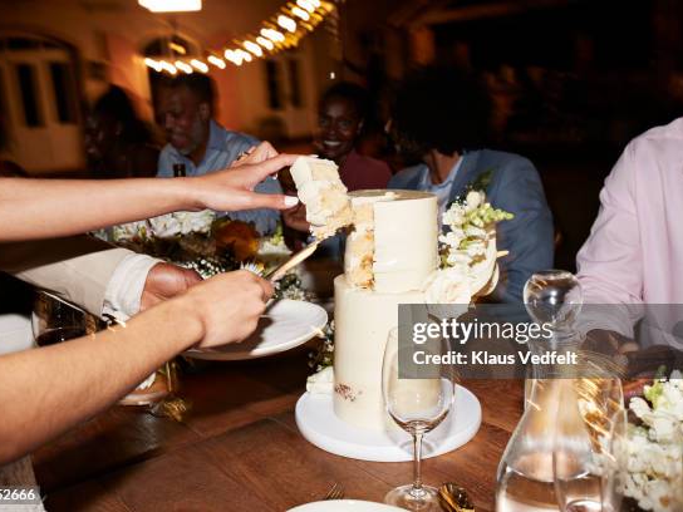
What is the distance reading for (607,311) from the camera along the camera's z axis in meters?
2.07

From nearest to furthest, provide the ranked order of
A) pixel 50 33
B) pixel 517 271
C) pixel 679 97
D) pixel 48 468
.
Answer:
pixel 48 468 < pixel 517 271 < pixel 679 97 < pixel 50 33

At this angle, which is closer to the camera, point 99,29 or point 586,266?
point 586,266

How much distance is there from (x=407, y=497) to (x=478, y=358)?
66 cm

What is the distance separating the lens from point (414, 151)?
326cm

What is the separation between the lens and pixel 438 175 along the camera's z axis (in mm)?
3241

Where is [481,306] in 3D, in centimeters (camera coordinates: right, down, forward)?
(58, 21, 258)

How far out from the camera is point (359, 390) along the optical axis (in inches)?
49.9

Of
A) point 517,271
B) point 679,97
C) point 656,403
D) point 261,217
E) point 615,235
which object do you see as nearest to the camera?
point 656,403

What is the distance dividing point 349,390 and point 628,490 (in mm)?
643

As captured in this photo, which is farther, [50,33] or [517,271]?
[50,33]

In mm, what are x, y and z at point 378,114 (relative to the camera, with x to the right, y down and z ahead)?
(480, -1834, 8113)

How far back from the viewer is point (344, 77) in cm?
978

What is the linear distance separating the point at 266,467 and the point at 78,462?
1.28 feet

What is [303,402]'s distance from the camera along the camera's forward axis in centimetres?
142

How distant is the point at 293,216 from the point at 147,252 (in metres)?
0.76

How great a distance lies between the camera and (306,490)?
3.64 ft

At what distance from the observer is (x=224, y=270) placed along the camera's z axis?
6.32 feet

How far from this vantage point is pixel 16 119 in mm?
9572

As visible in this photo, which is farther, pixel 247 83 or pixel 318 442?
pixel 247 83

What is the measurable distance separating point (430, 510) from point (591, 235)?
1541 mm

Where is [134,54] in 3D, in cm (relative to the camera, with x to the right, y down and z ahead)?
(-319, -312, 959)

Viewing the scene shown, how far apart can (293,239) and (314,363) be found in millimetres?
1450
